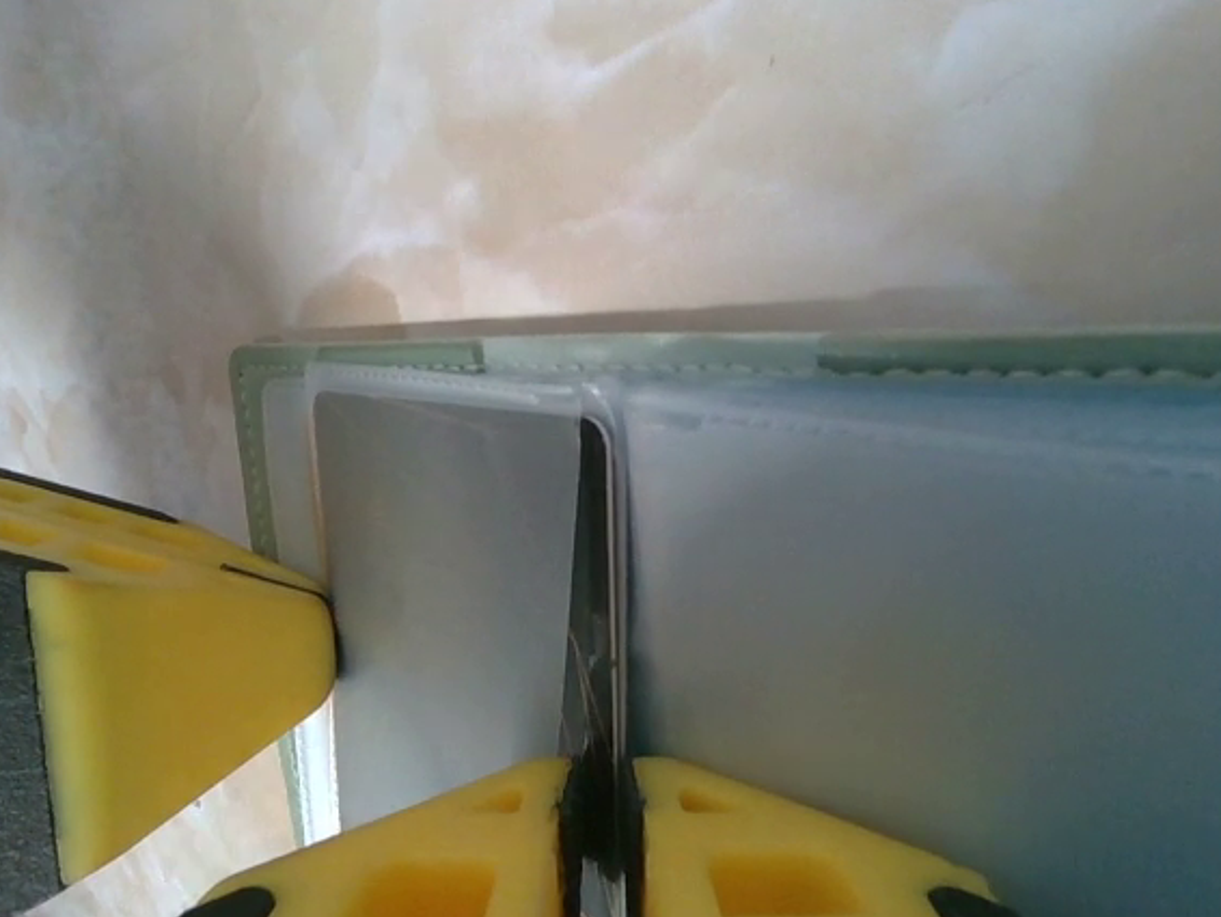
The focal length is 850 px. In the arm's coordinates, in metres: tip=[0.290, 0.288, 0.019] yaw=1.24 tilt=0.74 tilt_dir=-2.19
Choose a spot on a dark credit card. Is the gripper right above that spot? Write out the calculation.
Dark credit card: at (592, 665)
Where the gripper would land: (603, 798)
Error right in the picture: about -0.005 m
Error up in the picture: about 0.013 m
Picture right, in the arm's axes = (cos(yaw), sin(yaw)) = (cos(1.24), sin(1.24)) = (0.325, 0.946)
Picture up, in the arm's axes = (-sin(yaw), cos(yaw)) = (-0.946, 0.325)
Move = error right * picture right + error up * picture up = -0.005 * (0.325, 0.946) + 0.013 * (-0.946, 0.325) = (-0.014, -0.001) m
Goal = tip + move = (0.290, 0.288) + (-0.014, -0.001) = (0.276, 0.287) m
Length of the move = sqrt((-0.014)^2 + (-0.001)^2) = 0.014 m
Lined up (within 0.02 m)? 0.014 < 0.02, so yes
